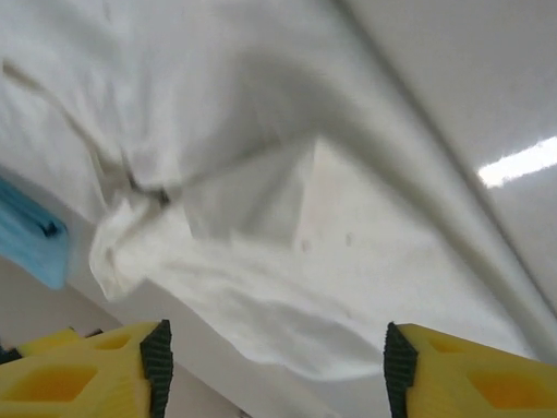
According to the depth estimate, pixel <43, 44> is 22 cm from the camera.
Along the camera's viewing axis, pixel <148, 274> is 37 cm out.
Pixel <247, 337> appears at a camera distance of 38 cm.
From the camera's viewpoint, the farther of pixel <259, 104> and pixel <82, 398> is pixel <259, 104>.
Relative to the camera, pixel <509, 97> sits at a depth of 12 cm.
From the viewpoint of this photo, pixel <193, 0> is 15 cm away.
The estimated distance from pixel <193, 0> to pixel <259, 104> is 5 cm.
